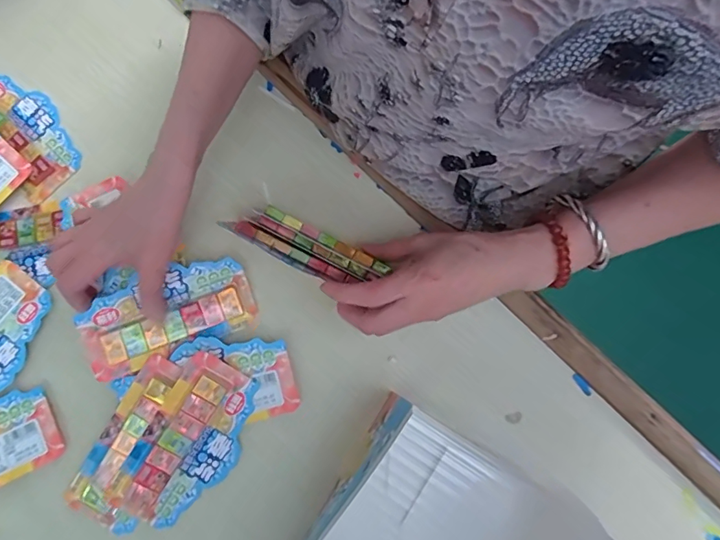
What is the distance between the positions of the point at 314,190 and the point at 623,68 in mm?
272

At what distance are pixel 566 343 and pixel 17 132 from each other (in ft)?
1.778

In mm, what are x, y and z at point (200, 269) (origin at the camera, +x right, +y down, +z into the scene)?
(-143, 0, 394)

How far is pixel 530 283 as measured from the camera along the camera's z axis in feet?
1.216

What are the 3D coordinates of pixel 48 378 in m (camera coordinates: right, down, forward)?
(-0.273, 0.095, 0.373)

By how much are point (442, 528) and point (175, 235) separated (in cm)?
35.4

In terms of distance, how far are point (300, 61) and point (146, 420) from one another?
34.1 centimetres

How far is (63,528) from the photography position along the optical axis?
353 millimetres

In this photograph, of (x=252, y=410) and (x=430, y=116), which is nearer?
(x=430, y=116)

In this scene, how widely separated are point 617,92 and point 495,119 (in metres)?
0.058

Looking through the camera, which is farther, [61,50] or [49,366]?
[61,50]

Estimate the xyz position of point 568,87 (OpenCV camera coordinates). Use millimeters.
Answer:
(94, -84, 228)

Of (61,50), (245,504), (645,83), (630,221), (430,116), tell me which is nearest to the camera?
(645,83)

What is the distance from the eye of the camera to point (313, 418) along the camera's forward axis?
41.2 centimetres

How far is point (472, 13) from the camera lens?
0.712 feet

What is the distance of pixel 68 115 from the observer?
41.8cm

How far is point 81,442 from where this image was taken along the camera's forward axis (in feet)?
1.204

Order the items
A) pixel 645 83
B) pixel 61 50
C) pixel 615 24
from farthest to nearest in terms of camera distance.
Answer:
1. pixel 61 50
2. pixel 645 83
3. pixel 615 24

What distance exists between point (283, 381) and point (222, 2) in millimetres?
303

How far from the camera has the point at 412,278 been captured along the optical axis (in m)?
0.338

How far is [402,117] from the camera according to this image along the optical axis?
1.033 ft

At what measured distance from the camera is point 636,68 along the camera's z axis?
210 mm
